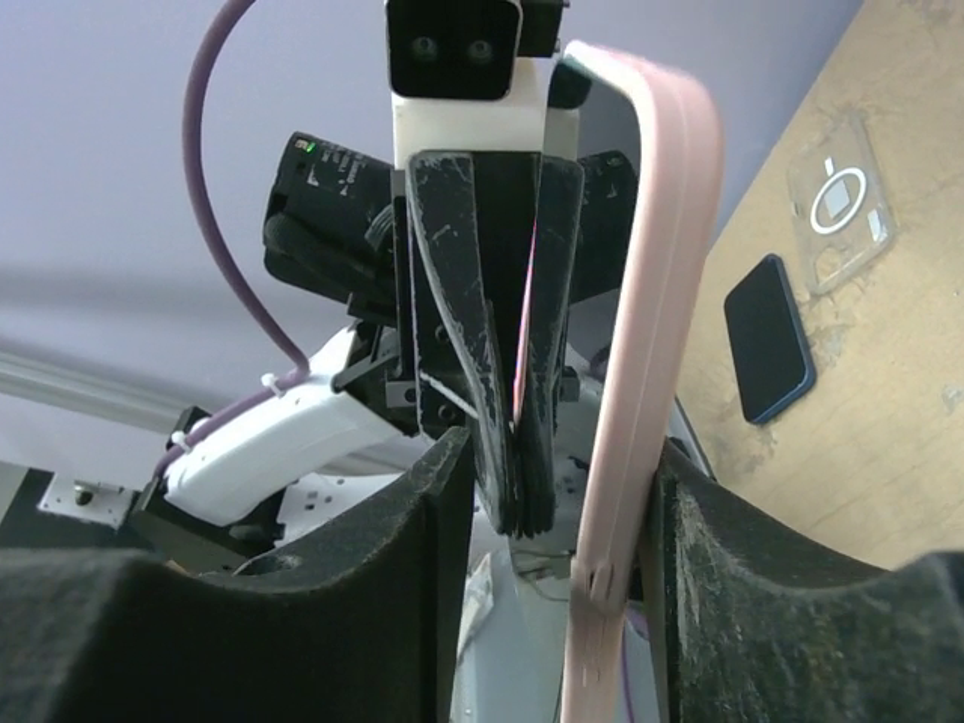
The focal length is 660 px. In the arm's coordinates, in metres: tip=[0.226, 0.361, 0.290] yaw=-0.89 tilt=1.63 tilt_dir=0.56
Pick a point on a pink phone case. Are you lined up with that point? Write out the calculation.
Pink phone case: at (678, 181)
Spot straight below the gripper: right of the picture
Error right in the picture ≈ 0.070 m, after correcting for the viewing angle (in raw pixels, the point is left of the landing spot)
Error up in the picture ≈ -0.012 m
Picture right, in the arm's axes = (cos(yaw), sin(yaw)) = (cos(-0.89), sin(-0.89)) = (0.629, -0.777)
Picture up, in the arm's axes = (-sin(yaw), cos(yaw)) = (0.777, 0.629)
Move = error right × picture right + error up × picture up = 0.070 × (0.629, -0.777) + (-0.012) × (0.777, 0.629) = (0.035, -0.062) m
Goal = tip + move = (0.226, 0.361) + (0.035, -0.062) = (0.261, 0.299) m
Distance to move = √(0.035² + (-0.062)²) = 0.071 m
Lined up (within 0.02 m)? 0.071 ≥ 0.02, so no
